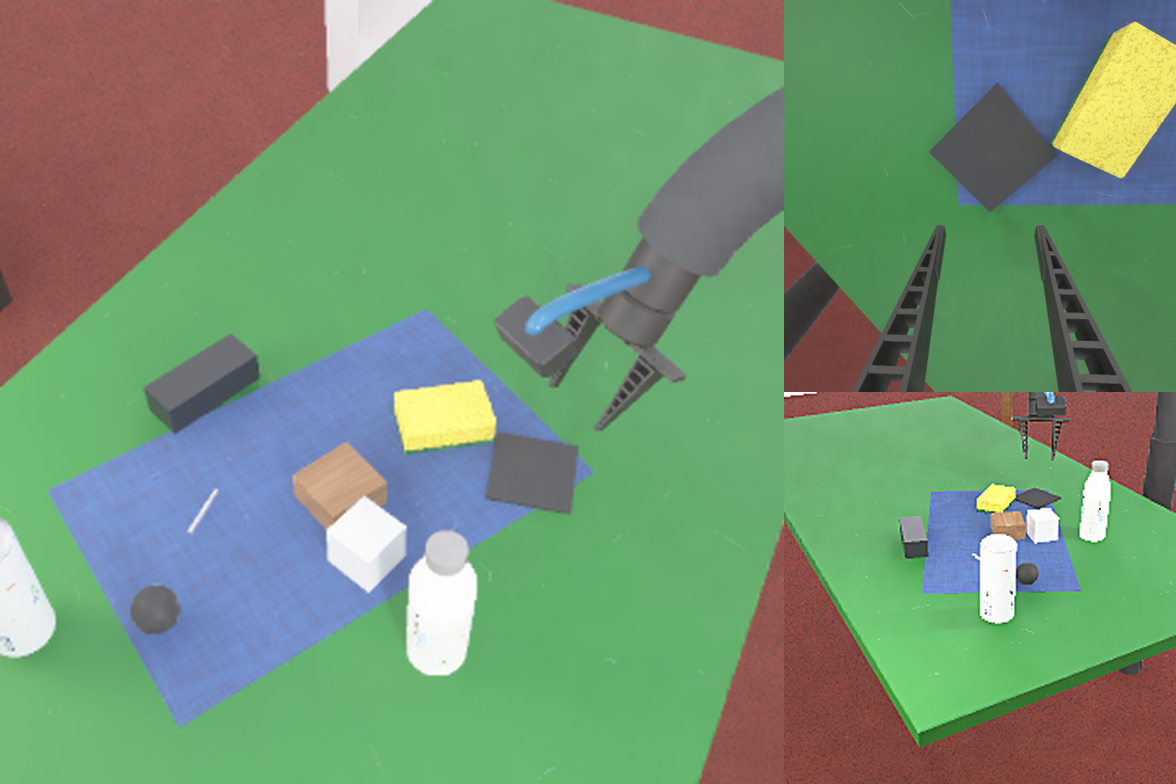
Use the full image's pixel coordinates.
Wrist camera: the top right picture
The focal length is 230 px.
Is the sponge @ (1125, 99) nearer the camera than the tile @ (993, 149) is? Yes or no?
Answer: Yes
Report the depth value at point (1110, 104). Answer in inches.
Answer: 6.4in
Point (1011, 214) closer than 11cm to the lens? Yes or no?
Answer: No
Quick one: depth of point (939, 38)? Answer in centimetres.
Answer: 17.4cm
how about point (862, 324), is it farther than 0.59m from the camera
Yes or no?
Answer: Yes
